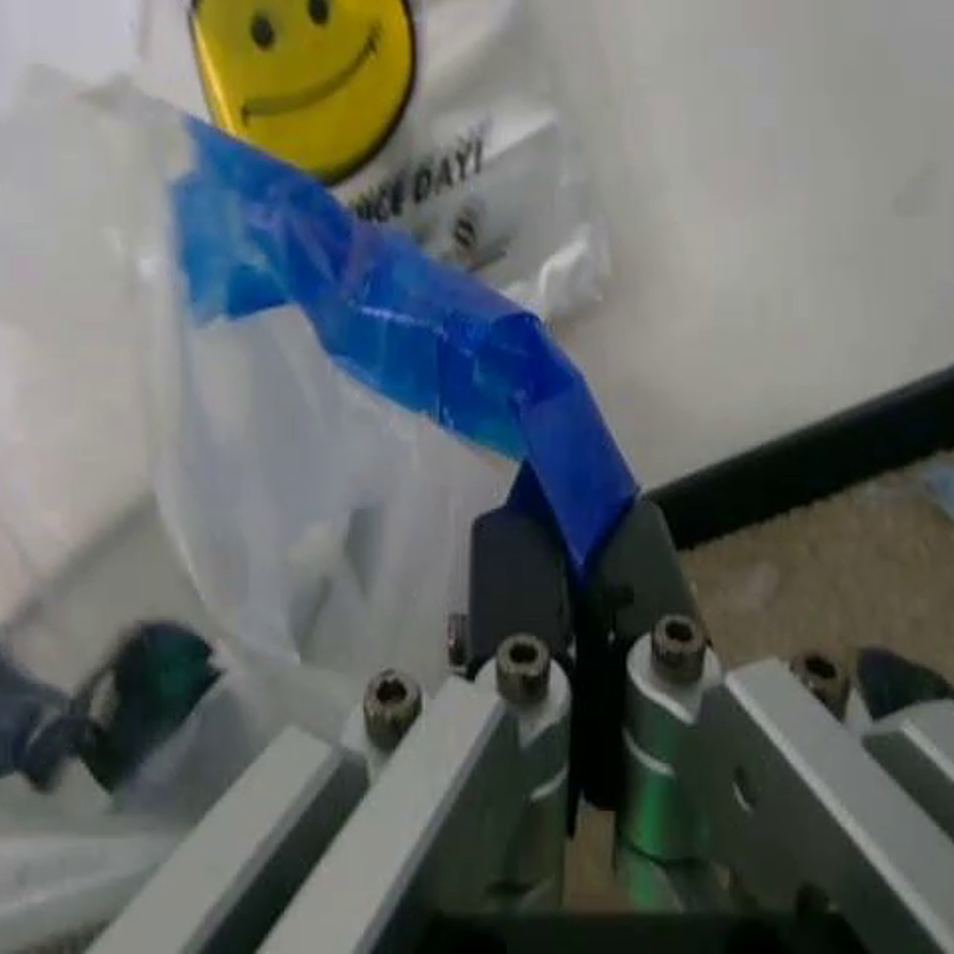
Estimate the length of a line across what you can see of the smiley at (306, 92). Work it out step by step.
True size ~ 12.8 cm
Opposite edges: (205, 92), (410, 92)
Size in pixels = 410 - 205 = 205 px
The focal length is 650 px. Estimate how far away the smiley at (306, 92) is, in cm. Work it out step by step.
Distance = focal length * true size / size in pixels = 650 * 12.8 / 205 = 40.6 cm
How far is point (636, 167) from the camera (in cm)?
43.7
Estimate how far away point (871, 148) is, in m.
0.410
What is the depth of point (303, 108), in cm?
39.8
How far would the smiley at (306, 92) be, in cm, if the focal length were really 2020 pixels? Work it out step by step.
Distance = focal length * true size / size in pixels = 2020 * 12.8 / 205 = 126.1 cm
